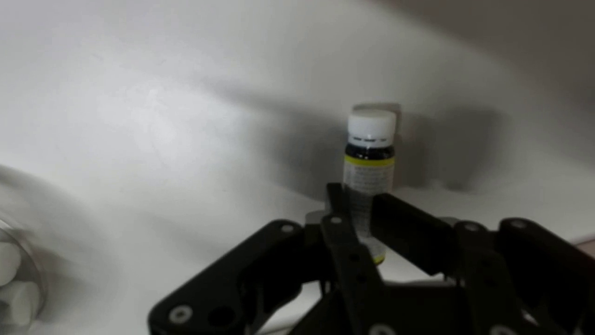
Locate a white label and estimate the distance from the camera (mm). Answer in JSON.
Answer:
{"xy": [368, 177], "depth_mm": 158}

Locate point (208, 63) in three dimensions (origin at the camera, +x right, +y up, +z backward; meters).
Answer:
(-0.042, 0.049, -0.158)

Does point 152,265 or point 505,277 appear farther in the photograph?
point 152,265

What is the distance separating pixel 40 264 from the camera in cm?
19.1

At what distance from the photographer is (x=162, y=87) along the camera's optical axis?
0.16 metres

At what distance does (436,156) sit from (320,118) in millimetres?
65

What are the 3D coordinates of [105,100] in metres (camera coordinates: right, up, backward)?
(-0.092, 0.032, -0.161)

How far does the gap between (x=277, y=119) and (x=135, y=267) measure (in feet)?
0.39

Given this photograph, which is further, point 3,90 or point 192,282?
point 3,90

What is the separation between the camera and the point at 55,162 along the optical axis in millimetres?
170

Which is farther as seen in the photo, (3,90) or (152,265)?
(152,265)

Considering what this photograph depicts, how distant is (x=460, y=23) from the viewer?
0.513 feet

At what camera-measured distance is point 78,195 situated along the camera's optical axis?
177mm

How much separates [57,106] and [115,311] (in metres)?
0.12

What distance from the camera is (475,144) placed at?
0.18 meters

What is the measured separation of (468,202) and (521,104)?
0.06 m

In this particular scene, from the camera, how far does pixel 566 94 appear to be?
0.17m

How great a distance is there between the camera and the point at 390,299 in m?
0.08
